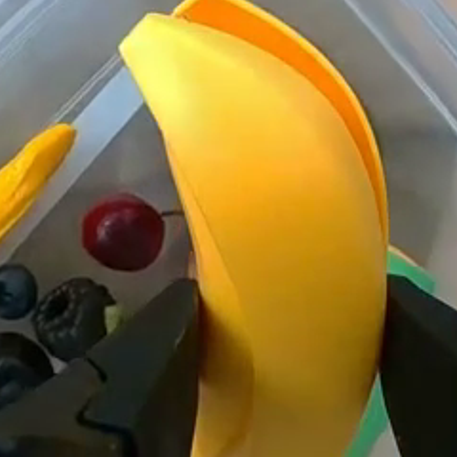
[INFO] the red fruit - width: 2.3 cm
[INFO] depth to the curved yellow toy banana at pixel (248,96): 8.9 cm
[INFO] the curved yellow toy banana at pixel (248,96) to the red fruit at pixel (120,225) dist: 10.1 cm
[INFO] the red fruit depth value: 18.0 cm
